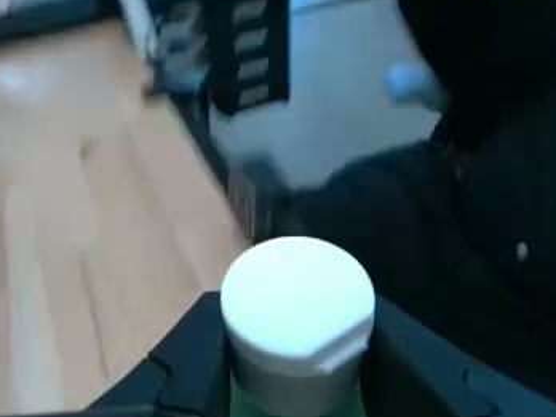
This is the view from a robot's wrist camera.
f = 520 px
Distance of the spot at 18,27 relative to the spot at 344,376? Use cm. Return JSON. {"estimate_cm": 66.1}
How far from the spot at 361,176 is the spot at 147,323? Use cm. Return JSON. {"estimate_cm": 46.5}
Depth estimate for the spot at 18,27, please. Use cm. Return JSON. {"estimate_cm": 60.9}
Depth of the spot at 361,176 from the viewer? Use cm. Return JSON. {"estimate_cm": 72.2}
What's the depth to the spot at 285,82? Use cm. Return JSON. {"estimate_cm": 78.4}
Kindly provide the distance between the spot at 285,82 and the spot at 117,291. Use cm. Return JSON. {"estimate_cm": 52.3}
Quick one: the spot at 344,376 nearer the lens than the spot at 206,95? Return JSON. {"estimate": true}
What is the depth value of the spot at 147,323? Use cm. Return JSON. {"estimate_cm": 31.7}
